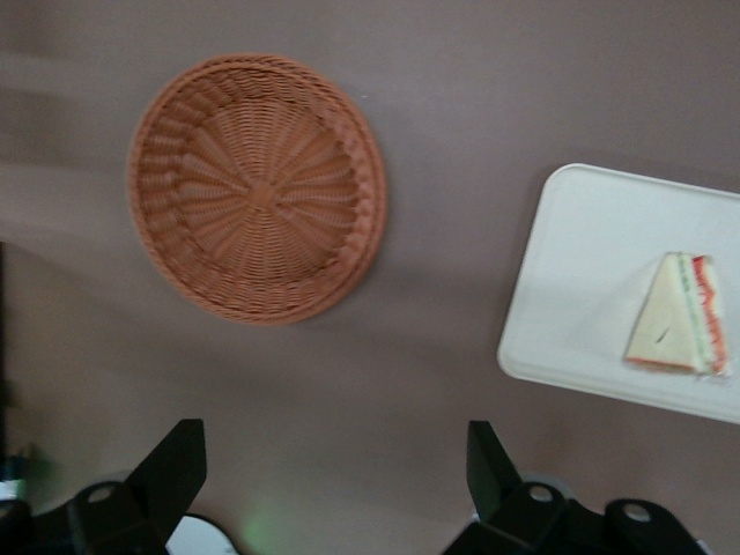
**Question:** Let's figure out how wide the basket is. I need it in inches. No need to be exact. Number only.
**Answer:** 11

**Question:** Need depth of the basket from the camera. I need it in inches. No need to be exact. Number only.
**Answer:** 21

